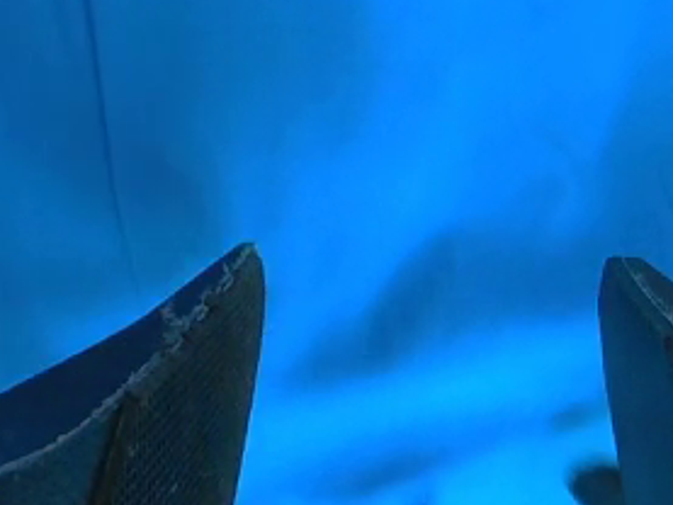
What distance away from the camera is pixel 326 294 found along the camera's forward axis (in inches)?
7.56

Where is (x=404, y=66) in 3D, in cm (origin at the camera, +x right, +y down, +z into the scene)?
(1.3, -3.5, 17.7)

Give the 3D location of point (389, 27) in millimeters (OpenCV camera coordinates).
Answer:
(10, -41, 171)

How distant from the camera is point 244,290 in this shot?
0.133 m

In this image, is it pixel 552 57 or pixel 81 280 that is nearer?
pixel 81 280

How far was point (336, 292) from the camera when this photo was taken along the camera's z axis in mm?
193

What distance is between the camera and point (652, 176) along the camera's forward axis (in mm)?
227

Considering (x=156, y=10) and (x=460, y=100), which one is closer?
(x=156, y=10)

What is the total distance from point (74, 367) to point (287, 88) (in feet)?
0.258

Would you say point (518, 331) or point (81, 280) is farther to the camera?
point (518, 331)

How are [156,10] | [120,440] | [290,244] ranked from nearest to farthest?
[120,440]
[156,10]
[290,244]

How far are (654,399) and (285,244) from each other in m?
0.089

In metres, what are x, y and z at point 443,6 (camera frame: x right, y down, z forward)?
(0.020, -0.046, 0.175)

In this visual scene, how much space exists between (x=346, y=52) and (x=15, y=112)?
0.056 meters

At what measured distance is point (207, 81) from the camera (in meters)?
0.156

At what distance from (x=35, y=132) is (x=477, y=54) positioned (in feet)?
0.277

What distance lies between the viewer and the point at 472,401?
0.225 m

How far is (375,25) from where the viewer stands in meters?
0.169

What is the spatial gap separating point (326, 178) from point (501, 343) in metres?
0.068

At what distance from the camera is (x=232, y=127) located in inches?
6.43

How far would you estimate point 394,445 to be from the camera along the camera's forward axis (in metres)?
0.217

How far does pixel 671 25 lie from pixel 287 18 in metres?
0.098

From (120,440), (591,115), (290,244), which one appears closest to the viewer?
(120,440)
